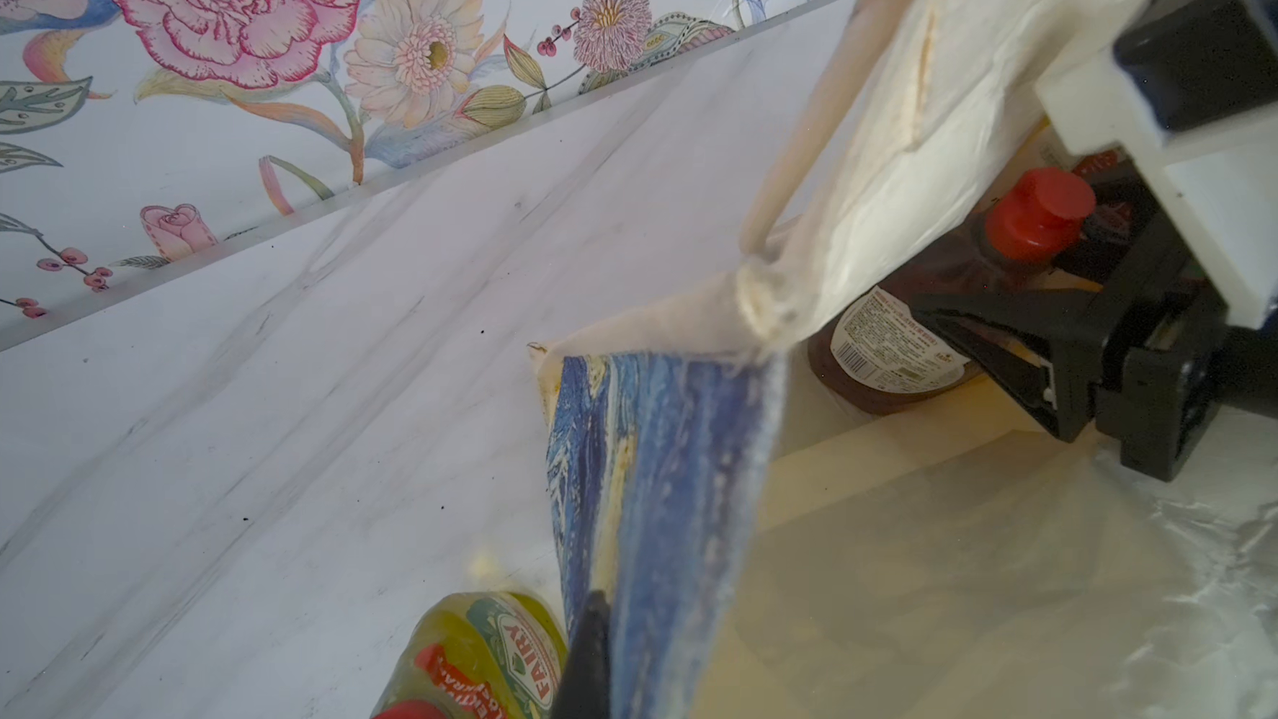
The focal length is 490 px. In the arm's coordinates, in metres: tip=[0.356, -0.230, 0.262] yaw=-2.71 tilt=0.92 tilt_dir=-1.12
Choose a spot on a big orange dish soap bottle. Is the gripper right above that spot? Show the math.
Big orange dish soap bottle: at (877, 355)
Going straight down, the gripper lands at: (628, 605)
Gap right in the image ≈ 0.153 m
Gap up in the image ≈ 0.126 m
Image right, in the arm's axes = (cos(yaw), sin(yaw)) = (cos(-2.71), sin(-2.71)) = (-0.908, -0.418)
Image up, in the arm's axes = (-sin(yaw), cos(yaw)) = (0.418, -0.908)
Move = gap right × image right + gap up × image up = 0.153 × (-0.908, -0.418) + 0.126 × (0.418, -0.908) = (-0.086, -0.178) m
New position = tip + move = (0.356, -0.230) + (-0.086, -0.178) = (0.270, -0.408) m
Length of the move = √((-0.086)² + (-0.178)²) = 0.198 m
Lined up (within 0.02 m)? 0.198 ≥ 0.02, so no
